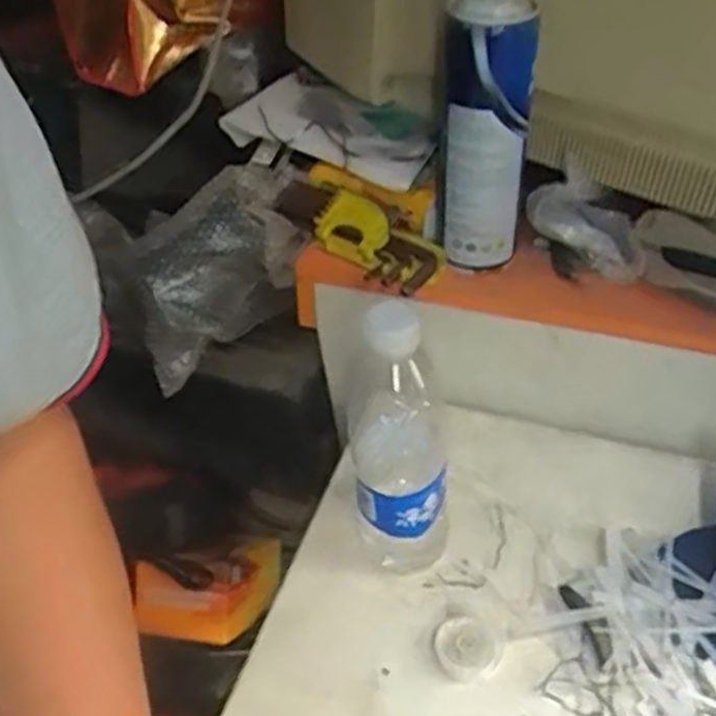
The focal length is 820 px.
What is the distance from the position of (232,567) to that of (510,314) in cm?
39.9

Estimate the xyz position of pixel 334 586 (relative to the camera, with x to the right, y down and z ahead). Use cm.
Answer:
(-1.7, 16.1, 57.8)

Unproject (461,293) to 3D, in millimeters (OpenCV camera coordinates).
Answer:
(83, -52, 663)

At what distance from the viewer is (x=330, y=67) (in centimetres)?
76.6

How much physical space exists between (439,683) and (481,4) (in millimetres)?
449

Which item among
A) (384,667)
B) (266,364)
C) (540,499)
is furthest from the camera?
(266,364)

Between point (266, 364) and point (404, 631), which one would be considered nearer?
point (404, 631)

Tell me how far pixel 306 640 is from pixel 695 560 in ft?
0.91

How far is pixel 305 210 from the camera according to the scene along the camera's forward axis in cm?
72.7

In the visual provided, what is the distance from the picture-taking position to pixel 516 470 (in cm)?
65.3

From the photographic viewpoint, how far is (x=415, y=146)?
681 mm

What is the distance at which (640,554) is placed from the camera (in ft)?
1.89

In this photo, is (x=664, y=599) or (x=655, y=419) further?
(x=655, y=419)

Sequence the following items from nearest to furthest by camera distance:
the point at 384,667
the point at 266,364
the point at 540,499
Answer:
the point at 384,667 → the point at 540,499 → the point at 266,364

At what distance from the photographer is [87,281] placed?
0.37m

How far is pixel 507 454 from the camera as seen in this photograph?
0.67 m

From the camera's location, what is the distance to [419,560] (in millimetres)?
592

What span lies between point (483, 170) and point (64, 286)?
0.36m

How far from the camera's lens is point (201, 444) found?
0.83 metres

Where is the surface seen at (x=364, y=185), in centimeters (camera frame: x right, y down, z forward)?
(0.5, -14.6, 69.9)

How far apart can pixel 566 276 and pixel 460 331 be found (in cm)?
9.7

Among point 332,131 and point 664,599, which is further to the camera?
point 332,131

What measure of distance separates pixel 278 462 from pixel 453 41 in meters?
0.40
